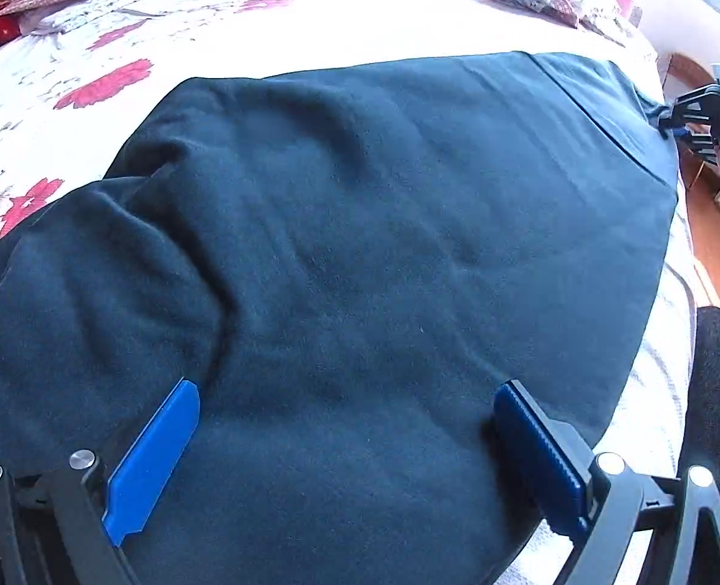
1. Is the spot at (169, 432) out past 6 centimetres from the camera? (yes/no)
yes
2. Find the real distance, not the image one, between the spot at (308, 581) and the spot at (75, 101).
41.9 centimetres
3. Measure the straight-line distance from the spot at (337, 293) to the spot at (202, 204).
7.5 centimetres
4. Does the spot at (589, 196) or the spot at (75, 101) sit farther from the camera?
the spot at (75, 101)
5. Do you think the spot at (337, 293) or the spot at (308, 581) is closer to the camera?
the spot at (308, 581)
